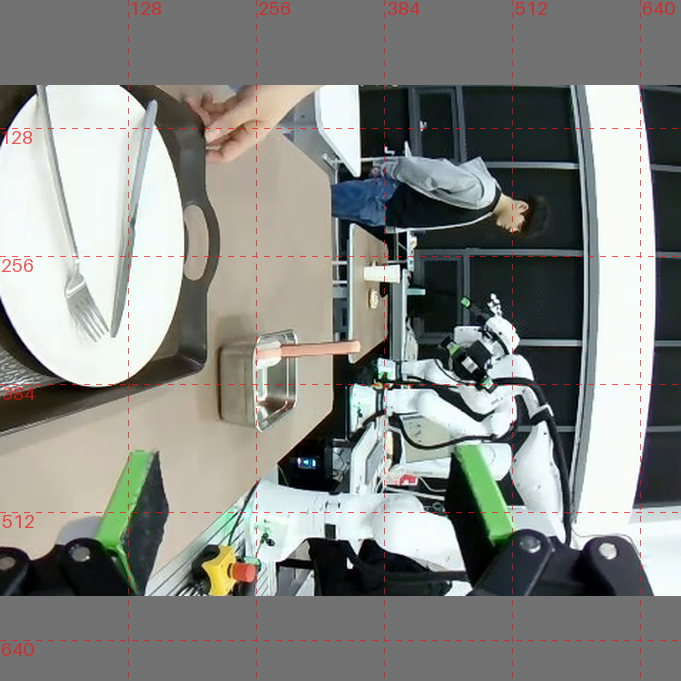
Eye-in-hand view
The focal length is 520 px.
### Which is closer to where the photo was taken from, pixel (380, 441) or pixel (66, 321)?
Pixel (66, 321)

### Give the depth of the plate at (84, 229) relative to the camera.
0.37 meters

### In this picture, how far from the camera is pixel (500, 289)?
4.68 meters

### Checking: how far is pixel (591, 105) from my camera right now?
3.88 meters

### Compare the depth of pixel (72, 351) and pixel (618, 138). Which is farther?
Pixel (618, 138)

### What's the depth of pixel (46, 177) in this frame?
0.32 meters

